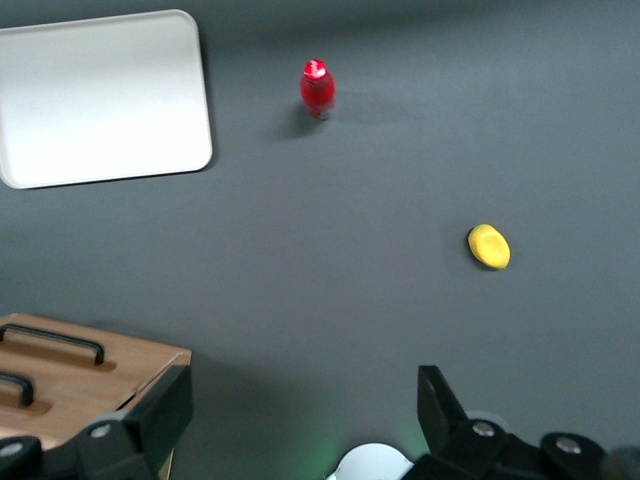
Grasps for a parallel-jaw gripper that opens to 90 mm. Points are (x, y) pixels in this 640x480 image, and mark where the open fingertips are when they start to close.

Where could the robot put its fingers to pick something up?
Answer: [[299, 97], [334, 61]]

